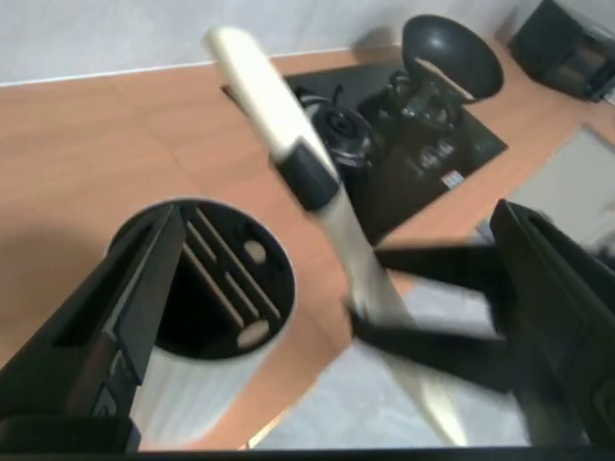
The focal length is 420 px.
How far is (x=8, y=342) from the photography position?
0.402 m

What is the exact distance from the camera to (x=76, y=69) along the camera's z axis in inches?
25.09

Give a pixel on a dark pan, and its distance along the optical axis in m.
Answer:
[451,58], 1.075 m

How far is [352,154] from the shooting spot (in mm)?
747

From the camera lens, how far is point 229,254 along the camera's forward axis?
335 mm

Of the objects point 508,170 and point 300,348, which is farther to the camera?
point 508,170

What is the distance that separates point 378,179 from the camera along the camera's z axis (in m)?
0.779

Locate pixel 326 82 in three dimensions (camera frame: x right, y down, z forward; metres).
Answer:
(0.041, -0.326, 0.927)

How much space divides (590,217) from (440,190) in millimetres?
1115

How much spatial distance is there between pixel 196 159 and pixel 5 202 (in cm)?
25.9

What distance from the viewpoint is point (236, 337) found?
28.9 centimetres

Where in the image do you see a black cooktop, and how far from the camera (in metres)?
[414,141], 0.913 metres

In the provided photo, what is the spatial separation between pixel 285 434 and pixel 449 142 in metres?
0.949

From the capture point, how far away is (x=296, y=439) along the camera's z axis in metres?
1.251

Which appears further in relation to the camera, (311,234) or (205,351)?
(311,234)

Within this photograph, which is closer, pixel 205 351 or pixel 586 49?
pixel 205 351

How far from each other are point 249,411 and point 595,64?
177.4cm

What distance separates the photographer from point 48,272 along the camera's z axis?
46.3cm

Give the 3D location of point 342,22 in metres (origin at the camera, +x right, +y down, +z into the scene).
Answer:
(0.082, -0.487, 0.982)
